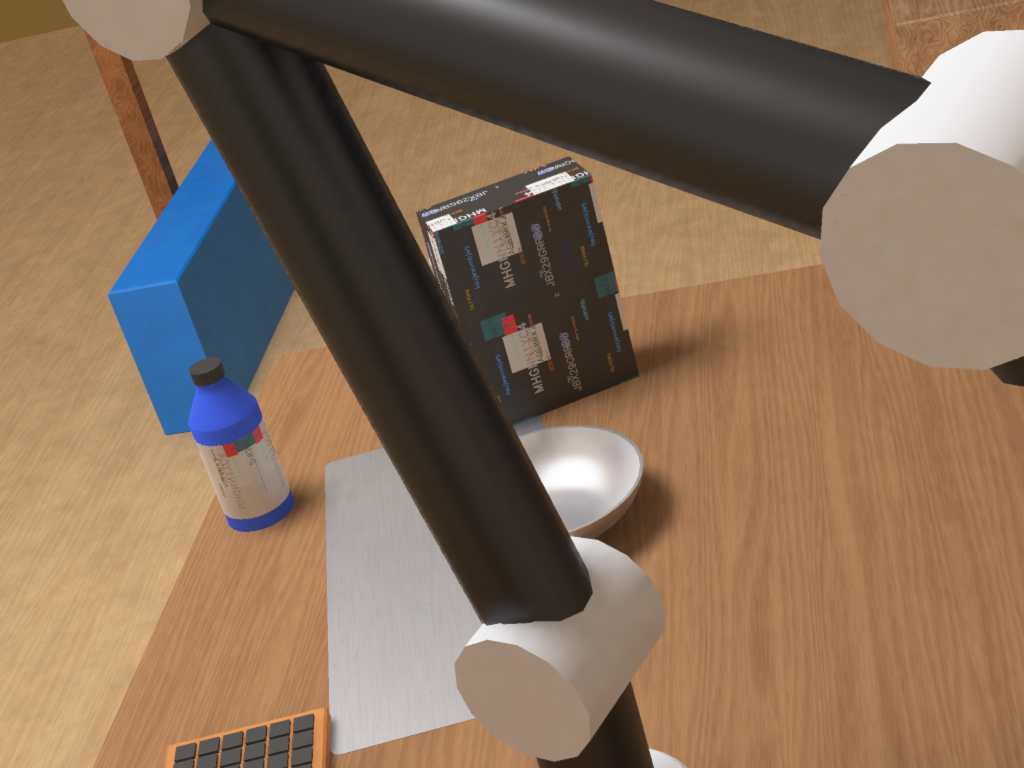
Depth to the bottle at x=237, y=450, please. Use a full sentence. The camera sees the bottle at x=237, y=450 at a depth of 150 cm.
Depth to the box at x=533, y=287, please. Use a full sentence. The camera sees the box at x=533, y=287 at a depth of 154 cm.
Depth to pixel x=565, y=403, please. Use a full sentence. The camera sees pixel x=565, y=403 at a depth of 160 cm.
